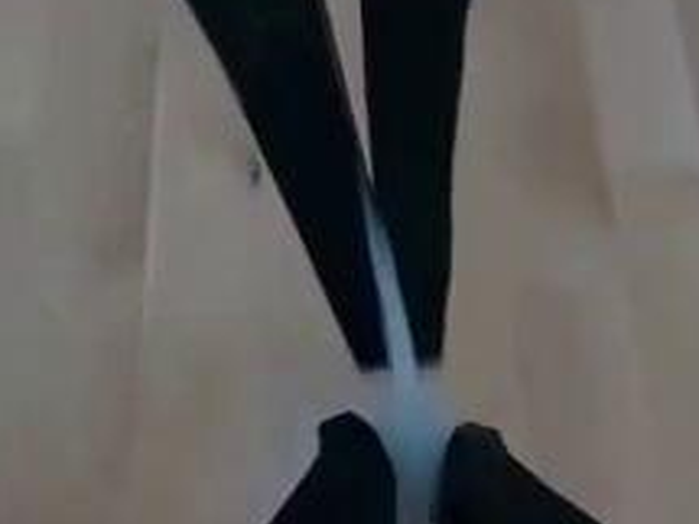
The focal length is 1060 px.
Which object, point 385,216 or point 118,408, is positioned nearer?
point 385,216

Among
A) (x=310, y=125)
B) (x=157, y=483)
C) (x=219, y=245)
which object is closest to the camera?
(x=310, y=125)

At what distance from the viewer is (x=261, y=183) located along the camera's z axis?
0.384m

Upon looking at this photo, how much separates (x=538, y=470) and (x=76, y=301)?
164mm

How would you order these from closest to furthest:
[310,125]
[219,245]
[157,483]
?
[310,125], [157,483], [219,245]

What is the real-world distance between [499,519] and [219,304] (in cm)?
28.3

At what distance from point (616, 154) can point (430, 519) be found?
34.2 centimetres

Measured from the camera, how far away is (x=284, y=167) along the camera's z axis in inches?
4.61

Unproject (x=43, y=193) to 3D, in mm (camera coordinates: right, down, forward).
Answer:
(-108, -24, 369)

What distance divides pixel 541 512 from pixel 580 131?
1.144 feet

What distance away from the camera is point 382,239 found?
0.388 ft

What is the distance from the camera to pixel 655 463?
14.05 inches

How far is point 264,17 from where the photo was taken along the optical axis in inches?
4.49

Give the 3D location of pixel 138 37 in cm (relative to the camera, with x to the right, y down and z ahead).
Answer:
(-8.2, -8.6, 40.6)

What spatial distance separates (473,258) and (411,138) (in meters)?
0.270

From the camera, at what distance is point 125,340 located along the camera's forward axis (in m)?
0.348

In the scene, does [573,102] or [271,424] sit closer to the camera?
[271,424]

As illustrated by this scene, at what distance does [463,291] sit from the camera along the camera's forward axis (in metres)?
0.377

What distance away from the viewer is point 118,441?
331mm

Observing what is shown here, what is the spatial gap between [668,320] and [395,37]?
29.5cm

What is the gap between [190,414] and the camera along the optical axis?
33.9 cm

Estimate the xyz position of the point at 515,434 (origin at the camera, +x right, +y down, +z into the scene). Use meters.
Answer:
(0.055, 0.058, 0.354)

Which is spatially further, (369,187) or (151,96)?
(151,96)
